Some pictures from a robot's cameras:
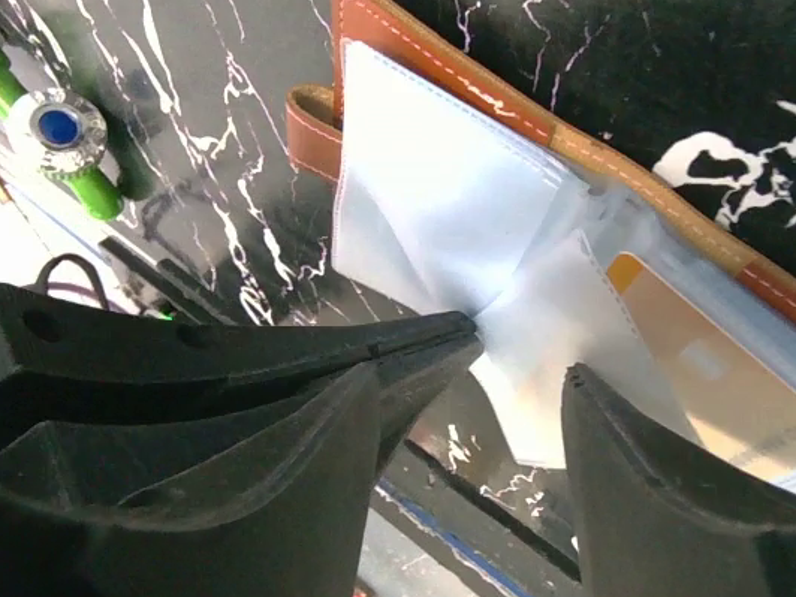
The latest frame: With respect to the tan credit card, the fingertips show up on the left side of the frame.
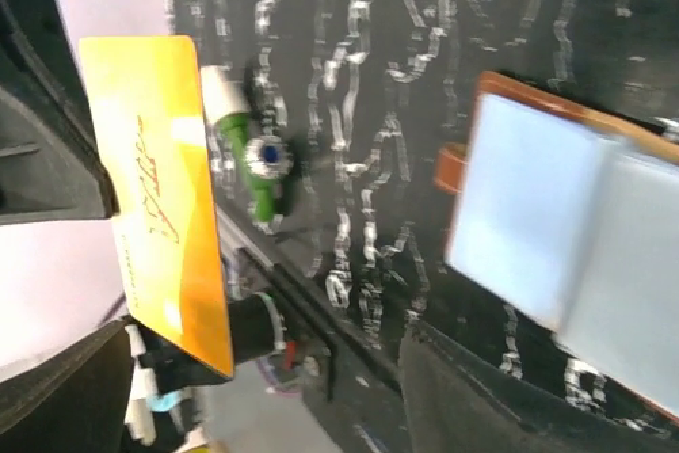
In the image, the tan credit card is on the left.
